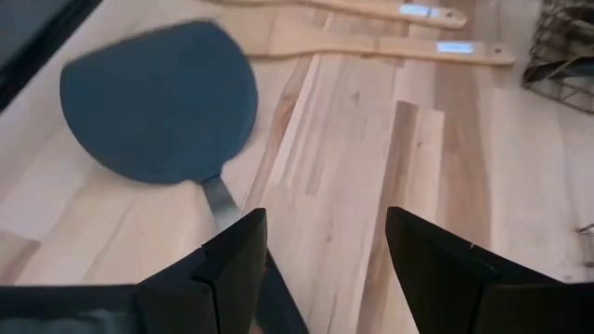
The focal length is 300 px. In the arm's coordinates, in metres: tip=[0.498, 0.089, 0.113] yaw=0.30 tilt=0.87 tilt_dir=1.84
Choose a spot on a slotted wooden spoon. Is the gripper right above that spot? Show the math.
Slotted wooden spoon: at (433, 17)
Going straight down, the gripper lands at: (313, 273)
Gap right in the image ≈ 0.133 m
Gap up in the image ≈ 0.261 m
Image right, in the arm's axes = (cos(yaw), sin(yaw)) = (cos(0.30), sin(0.30)) = (0.955, 0.296)
Image up, in the arm's axes = (-sin(yaw), cos(yaw)) = (-0.296, 0.955)
Move = gap right × image right + gap up × image up = 0.133 × (0.955, 0.296) + 0.261 × (-0.296, 0.955) = (0.050, 0.289) m
Target = tip + move = (0.498, 0.089) + (0.050, 0.289) = (0.548, 0.378) m
Length of the move = √(0.050² + 0.289²) = 0.293 m
Lined up (within 0.02 m)? 0.293 ≥ 0.02, so no
